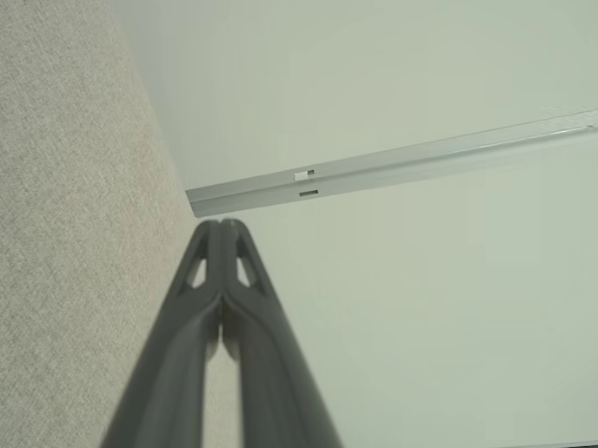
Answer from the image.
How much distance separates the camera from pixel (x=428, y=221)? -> 843 millimetres
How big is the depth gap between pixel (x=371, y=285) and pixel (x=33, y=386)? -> 775 millimetres
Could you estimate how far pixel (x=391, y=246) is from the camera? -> 881 millimetres
